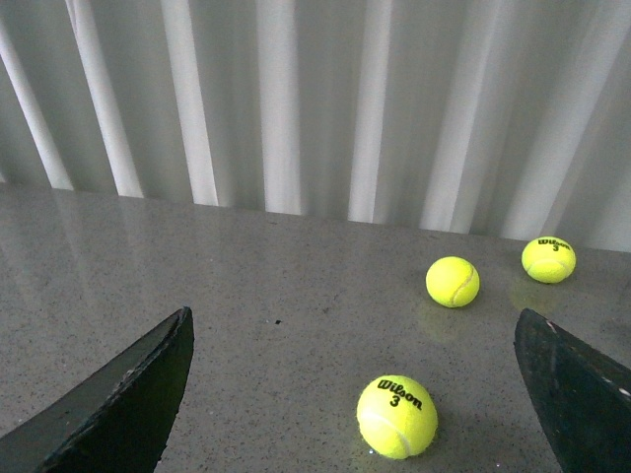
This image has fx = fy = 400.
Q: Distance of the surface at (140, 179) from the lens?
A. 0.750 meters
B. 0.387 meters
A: A. 0.750 meters
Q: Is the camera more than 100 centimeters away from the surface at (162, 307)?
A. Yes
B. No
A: B. No
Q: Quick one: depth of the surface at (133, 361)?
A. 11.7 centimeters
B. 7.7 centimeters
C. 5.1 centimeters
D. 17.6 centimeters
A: B. 7.7 centimeters
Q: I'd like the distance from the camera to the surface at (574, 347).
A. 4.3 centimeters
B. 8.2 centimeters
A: B. 8.2 centimeters
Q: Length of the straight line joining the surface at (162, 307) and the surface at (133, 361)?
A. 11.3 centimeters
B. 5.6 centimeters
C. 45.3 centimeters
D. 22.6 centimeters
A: C. 45.3 centimeters
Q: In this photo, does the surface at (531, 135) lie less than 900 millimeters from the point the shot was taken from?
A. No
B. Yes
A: B. Yes
